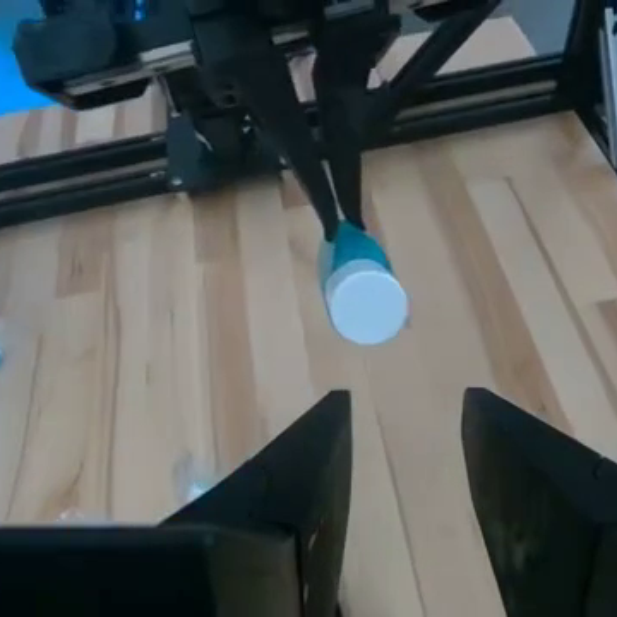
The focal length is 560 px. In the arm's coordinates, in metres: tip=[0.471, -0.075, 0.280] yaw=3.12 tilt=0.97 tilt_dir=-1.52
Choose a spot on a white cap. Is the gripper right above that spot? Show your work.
White cap: at (367, 307)
Where the gripper would land: (430, 613)
Offset right in the picture ≈ -0.011 m
Offset up in the picture ≈ 0.048 m
Picture right, in the arm's axes = (cos(yaw), sin(yaw)) = (cos(3.12), sin(3.12)) = (-1.000, 0.022)
Picture up, in the arm's axes = (-sin(yaw), cos(yaw)) = (-0.022, -1.000)
Move = offset right × picture right + offset up × picture up = -0.011 × (-1.000, 0.022) + 0.048 × (-0.022, -1.000) = (0.010, -0.048) m
New position = tip + move = (0.471, -0.075) + (0.010, -0.048) = (0.481, -0.123) m
Distance to move = √(0.010² + (-0.048)²) = 0.049 m
Lined up (within 0.02 m)? 0.049 ≥ 0.02, so no
